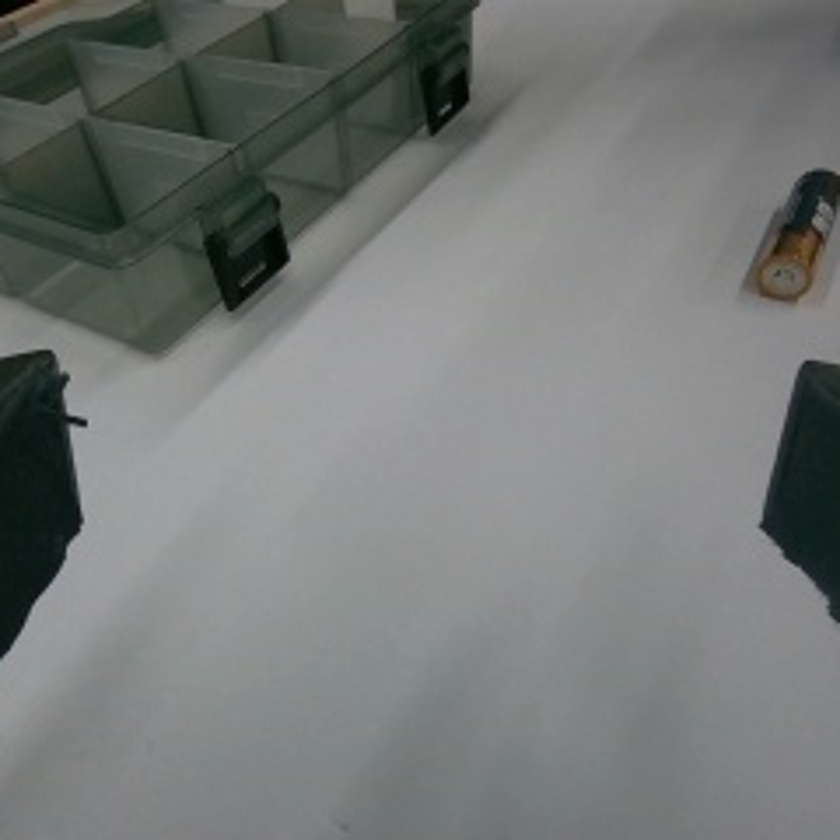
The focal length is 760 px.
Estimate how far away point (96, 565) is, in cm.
17.0
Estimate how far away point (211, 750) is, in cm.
13.8
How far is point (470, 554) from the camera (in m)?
0.16
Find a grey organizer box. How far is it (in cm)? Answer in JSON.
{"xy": [103, 166], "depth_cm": 24.5}
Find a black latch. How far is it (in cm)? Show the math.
Pixel: (239, 218)
Edges: (232, 194), (262, 284)
Size in the image = sqrt((262 - 232)^2 + (284 - 194)^2) = 95 px
Actual size: about 2.8 cm
Depth = focal length * actual size / size in the image = 760 * 2.8 / 95 = 22.4 cm
